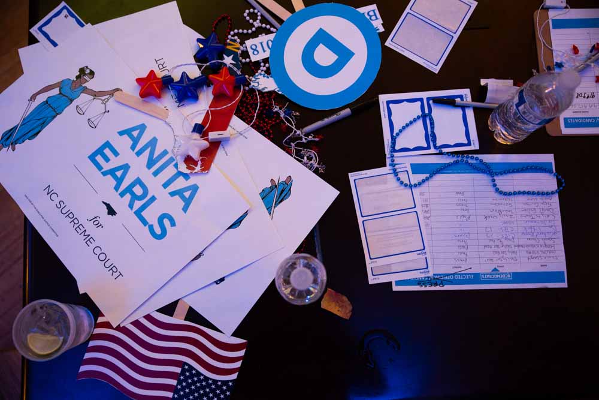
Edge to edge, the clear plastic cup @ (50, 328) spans 8 centimetres.
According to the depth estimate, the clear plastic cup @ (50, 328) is 67 centimetres from the camera.
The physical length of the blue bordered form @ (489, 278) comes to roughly 26 centimetres.
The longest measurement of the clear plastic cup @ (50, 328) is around 12 centimetres.
